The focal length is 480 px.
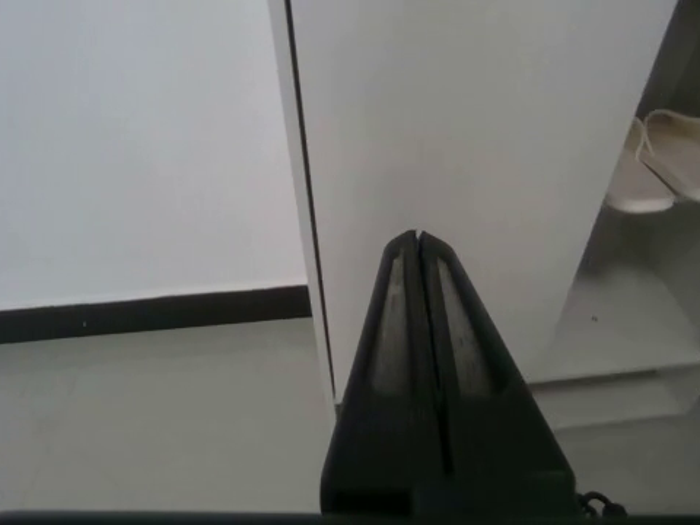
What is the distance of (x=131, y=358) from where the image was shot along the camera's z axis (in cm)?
72.2

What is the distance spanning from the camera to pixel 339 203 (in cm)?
32.9

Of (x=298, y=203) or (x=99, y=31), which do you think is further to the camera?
(x=99, y=31)

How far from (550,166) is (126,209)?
1.706 feet

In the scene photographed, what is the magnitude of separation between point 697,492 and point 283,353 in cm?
56.4

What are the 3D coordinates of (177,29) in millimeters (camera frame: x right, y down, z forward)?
(-176, -237, 499)

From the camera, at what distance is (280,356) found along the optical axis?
70.7 centimetres

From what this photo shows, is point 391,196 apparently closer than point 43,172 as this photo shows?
Yes

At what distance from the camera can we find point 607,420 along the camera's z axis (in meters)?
0.601

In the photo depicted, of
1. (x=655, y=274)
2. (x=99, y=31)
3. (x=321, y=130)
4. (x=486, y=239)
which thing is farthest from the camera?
(x=655, y=274)

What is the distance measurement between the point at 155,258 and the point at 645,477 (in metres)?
0.700

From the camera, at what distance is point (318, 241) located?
34.7 cm

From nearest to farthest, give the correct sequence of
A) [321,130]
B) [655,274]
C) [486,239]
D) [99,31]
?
[321,130]
[486,239]
[99,31]
[655,274]

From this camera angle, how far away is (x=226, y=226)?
65.3 cm

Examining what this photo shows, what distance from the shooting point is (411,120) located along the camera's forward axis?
0.298 meters

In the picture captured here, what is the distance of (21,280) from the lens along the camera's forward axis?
0.690 m

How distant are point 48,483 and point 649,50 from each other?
756 millimetres

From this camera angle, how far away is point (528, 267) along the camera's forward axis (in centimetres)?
39.4

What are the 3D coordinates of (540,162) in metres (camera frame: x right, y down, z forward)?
(0.134, -0.070, 0.329)

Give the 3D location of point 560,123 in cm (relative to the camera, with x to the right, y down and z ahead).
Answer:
(14.0, -9.3, 31.0)

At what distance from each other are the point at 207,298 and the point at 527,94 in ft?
1.822

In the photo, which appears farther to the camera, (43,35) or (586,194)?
(43,35)

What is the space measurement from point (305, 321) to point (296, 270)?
0.092m
